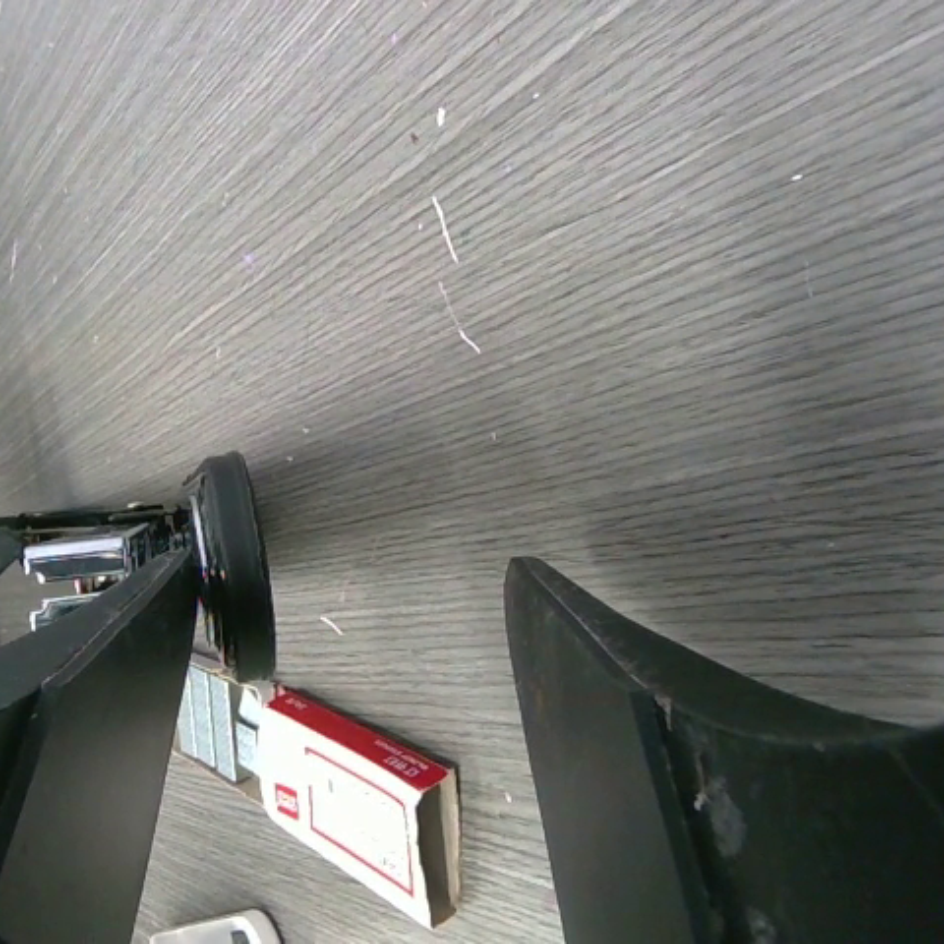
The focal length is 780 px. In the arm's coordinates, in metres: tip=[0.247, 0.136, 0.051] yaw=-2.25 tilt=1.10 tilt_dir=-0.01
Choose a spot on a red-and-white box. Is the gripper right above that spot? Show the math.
Red-and-white box: pixel (374, 805)
Spot straight below the gripper: (490, 547)
Error right in the image ≈ -0.029 m
Error up in the image ≈ -0.071 m
Image right, in the arm's axes = (cos(yaw), sin(yaw)) = (cos(-2.25), sin(-2.25)) = (-0.628, -0.778)
Image up, in the arm's axes = (-sin(yaw), cos(yaw)) = (0.778, -0.628)
Move = error right * image right + error up * image up = -0.029 * (-0.628, -0.778) + (-0.071) * (0.778, -0.628) = (-0.037, 0.067) m
Goal = tip + move = (0.247, 0.136) + (-0.037, 0.067) = (0.210, 0.203) m
Length of the move = sqrt((-0.037)^2 + 0.067^2) = 0.077 m
Lined up (within 0.02 m)? 0.077 >= 0.02, so no
